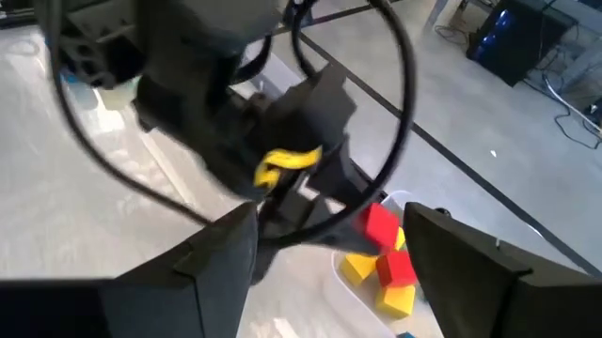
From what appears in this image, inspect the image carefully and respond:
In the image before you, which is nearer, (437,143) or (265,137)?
(265,137)

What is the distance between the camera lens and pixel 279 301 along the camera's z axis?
327mm

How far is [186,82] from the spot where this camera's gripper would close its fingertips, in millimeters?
123

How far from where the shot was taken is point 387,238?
0.807ft

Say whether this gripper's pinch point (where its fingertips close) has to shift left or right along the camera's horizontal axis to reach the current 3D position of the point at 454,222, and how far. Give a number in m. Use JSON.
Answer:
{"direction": "right", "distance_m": 0.032}

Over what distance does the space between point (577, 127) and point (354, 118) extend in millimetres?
1624

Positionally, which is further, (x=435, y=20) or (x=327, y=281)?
(x=435, y=20)

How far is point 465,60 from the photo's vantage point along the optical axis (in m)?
2.37

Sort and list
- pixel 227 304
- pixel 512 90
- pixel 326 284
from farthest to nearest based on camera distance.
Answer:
pixel 512 90 > pixel 326 284 > pixel 227 304

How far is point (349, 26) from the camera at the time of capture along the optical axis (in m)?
2.42

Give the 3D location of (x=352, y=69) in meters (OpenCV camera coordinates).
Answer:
(0.343, -0.667, 2.061)

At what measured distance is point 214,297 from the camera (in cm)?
6.8

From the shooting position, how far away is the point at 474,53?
2327mm

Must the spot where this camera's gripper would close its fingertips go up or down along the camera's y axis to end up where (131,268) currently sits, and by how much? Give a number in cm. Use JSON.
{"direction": "down", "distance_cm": 8.7}

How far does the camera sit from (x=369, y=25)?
2.47 metres

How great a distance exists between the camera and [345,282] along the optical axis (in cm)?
35.0

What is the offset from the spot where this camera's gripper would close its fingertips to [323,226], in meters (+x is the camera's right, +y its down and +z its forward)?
(0.004, 0.019, 0.088)

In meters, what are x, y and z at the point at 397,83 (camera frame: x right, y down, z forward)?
(0.644, -0.575, 2.047)

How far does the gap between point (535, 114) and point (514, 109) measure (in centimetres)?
15.7

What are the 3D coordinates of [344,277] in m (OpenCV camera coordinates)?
(0.050, 0.126, 0.353)

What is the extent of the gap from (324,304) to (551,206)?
183.6 cm

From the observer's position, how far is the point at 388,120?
180.3 centimetres

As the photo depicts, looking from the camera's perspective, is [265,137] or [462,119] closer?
[265,137]

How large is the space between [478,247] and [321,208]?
0.14 m

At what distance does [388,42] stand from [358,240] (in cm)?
243.0

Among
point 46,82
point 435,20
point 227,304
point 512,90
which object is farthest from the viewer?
point 435,20

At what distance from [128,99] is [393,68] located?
200.3 cm
